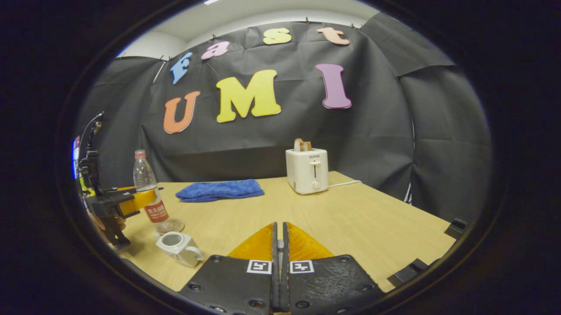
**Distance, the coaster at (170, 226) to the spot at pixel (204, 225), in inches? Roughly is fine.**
Approx. 4 inches

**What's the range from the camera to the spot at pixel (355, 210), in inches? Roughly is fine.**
Approx. 13 inches

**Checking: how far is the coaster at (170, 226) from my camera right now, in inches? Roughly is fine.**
Approx. 11 inches

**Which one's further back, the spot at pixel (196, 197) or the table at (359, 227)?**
The spot at pixel (196, 197)

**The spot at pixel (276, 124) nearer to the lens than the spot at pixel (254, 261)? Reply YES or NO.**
NO

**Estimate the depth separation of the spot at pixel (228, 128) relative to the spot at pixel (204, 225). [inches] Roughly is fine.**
Approx. 17 inches

